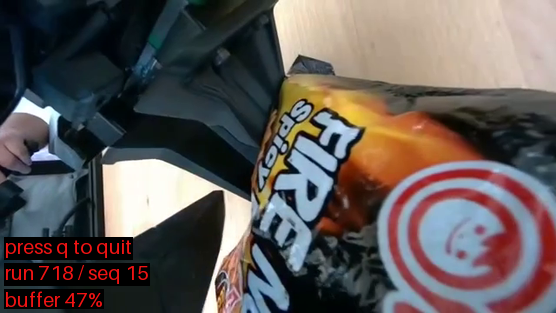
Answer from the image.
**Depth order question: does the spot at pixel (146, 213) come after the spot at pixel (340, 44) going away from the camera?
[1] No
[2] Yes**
2

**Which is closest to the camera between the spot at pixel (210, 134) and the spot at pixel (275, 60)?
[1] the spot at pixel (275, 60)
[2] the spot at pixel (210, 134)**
1

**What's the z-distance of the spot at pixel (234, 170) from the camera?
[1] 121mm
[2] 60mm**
1

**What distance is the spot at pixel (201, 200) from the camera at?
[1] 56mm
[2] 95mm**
2

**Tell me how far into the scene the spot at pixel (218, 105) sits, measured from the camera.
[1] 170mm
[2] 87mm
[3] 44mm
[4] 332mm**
2

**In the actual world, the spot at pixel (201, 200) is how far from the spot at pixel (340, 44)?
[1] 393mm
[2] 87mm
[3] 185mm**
2

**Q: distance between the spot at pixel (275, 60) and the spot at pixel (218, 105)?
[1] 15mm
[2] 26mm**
2

